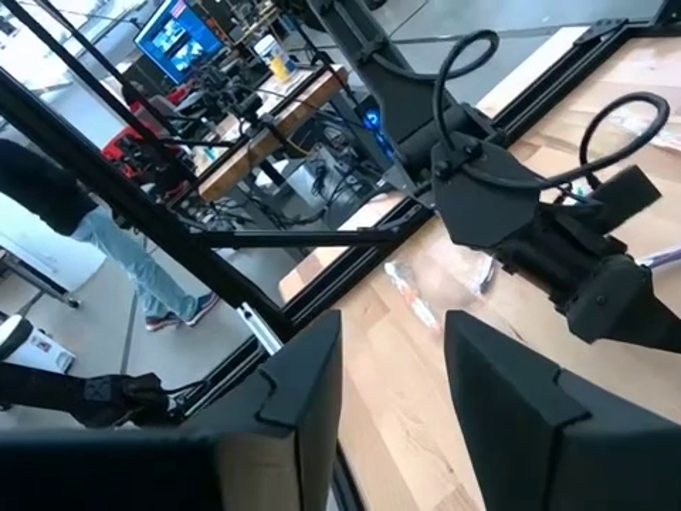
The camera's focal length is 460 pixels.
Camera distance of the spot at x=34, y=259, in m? About 5.142 m from the camera.
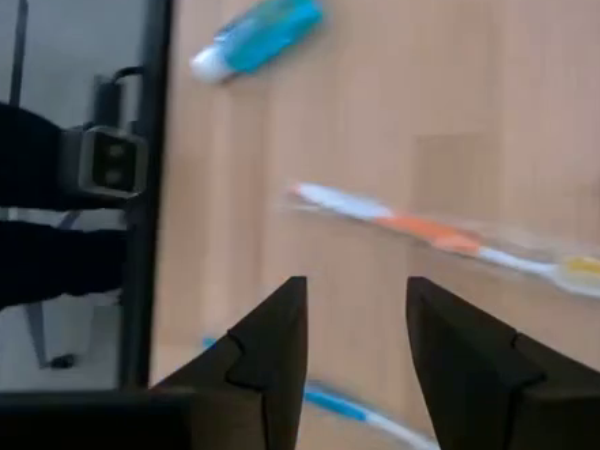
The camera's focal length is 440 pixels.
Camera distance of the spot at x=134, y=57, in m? About 0.361 m from the camera.
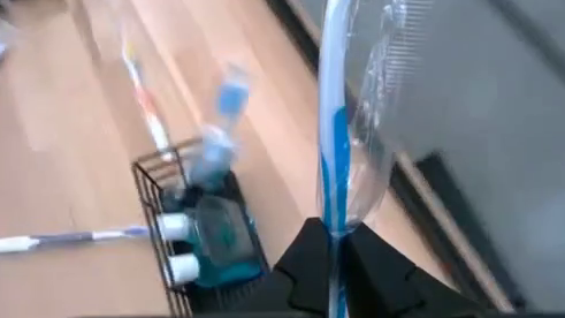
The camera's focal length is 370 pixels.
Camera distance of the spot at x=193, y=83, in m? About 0.457 m from the camera.
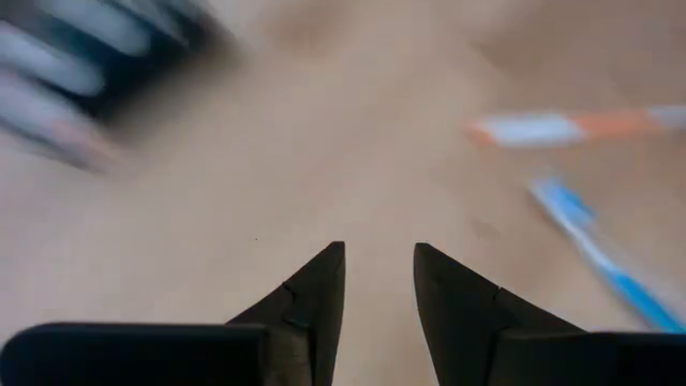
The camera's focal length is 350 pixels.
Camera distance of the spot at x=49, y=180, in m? About 0.235 m from the camera.
